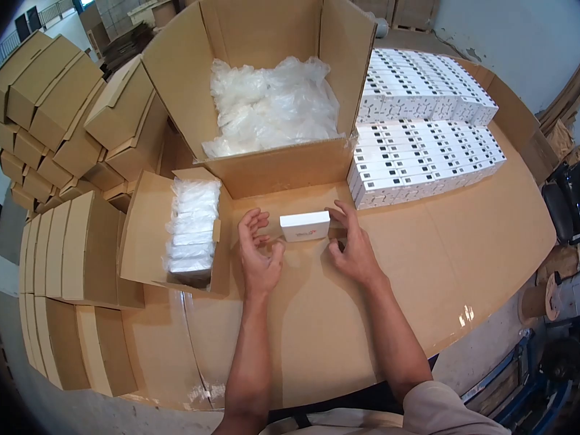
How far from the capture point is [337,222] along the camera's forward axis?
17.97 inches

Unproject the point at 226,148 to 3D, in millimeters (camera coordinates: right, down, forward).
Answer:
(-142, -151, 461)

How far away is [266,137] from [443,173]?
403 millimetres

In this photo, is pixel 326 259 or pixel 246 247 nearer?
pixel 246 247

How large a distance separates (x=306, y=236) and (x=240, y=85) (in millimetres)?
356

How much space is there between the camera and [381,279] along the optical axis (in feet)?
1.187

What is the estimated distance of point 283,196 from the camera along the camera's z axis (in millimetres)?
499

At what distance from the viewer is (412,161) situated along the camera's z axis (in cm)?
42.7

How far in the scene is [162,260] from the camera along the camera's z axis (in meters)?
0.334

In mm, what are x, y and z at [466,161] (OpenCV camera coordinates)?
(449, -135, 424)

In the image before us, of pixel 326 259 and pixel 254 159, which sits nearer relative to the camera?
pixel 254 159

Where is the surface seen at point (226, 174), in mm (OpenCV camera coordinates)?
(-121, -79, 407)

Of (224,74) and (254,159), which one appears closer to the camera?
(254,159)

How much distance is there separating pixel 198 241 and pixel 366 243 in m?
0.297

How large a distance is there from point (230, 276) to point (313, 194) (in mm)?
254

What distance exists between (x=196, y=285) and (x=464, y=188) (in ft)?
2.371

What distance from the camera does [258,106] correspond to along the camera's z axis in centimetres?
47.8

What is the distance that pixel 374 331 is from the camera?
1.151ft

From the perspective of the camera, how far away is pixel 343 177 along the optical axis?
1.635ft

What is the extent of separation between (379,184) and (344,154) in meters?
0.092

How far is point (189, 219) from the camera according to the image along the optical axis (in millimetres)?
370
